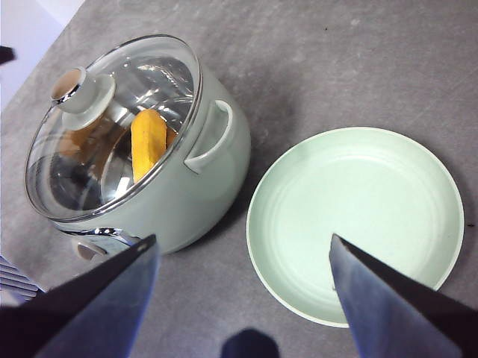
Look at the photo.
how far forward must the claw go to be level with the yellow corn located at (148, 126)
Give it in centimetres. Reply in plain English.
About 30.7 centimetres, forward only.

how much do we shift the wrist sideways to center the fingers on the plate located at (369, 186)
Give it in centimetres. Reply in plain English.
From here, 12.8 centimetres to the right.

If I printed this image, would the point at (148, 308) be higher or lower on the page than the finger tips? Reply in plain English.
The point at (148, 308) is lower in the image.

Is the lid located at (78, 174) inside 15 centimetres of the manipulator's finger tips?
No

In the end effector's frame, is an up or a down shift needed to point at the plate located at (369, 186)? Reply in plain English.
It's down in the gripper's frame.

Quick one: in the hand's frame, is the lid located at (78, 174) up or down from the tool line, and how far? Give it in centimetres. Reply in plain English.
Move 7.7 centimetres down.

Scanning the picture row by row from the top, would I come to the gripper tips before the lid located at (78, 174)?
No.

